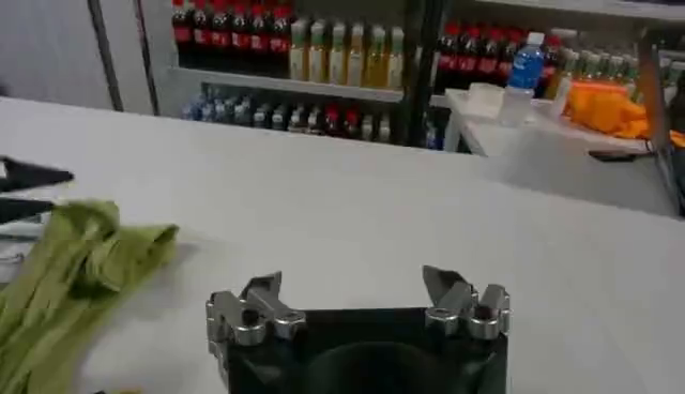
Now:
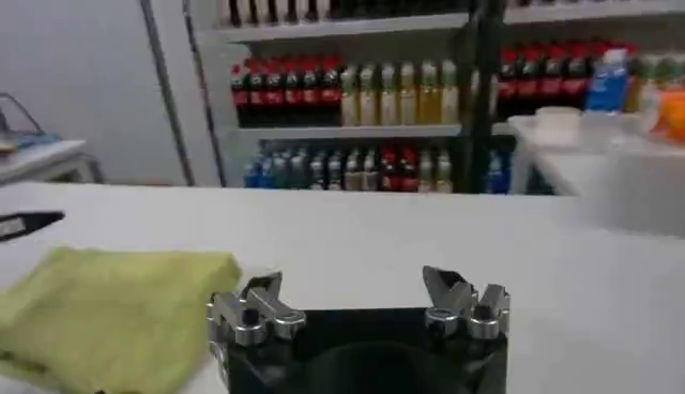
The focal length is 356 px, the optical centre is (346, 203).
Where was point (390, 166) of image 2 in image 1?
[332, 125]
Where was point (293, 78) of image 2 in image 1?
[241, 21]
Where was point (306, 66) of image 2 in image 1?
[255, 11]
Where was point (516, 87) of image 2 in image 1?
[456, 62]
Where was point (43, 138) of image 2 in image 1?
out of view
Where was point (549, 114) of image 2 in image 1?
[480, 90]
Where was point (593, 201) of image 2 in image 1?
[498, 163]
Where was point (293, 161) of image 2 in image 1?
[236, 109]
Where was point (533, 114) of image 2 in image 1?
[467, 89]
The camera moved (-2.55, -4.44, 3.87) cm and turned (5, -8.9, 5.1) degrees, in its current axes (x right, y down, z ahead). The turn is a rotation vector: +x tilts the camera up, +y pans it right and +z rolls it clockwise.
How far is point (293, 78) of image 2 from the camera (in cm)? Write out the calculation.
Same point in image 1: (241, 21)
Lens distortion: small
With the camera's turn undone = (241, 21) rotated by (-5, 8.9, -5.1) degrees = (289, 71)
Disparity in y = 71 - 78 = -7 px, too small to triangulate
Depth by eye ≈ 131.4 cm
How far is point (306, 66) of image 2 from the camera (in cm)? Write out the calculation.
Same point in image 1: (255, 11)
Lens distortion: small
With the camera's turn undone = (255, 11) rotated by (-5, 8.9, -5.1) degrees = (300, 60)
Disparity in x = 300 - 306 = -6 px, too small to triangulate
Depth by eye ≈ 131.2 cm
